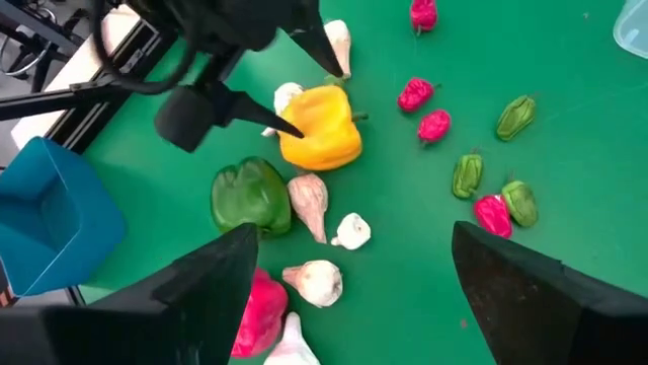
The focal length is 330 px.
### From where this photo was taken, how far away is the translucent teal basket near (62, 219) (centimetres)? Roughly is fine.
approximately 47 cm

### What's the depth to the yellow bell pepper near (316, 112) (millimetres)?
approximately 301 mm

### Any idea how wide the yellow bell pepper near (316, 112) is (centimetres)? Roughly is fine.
approximately 7 cm

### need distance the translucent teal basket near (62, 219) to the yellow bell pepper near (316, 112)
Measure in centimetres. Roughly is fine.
approximately 43 cm

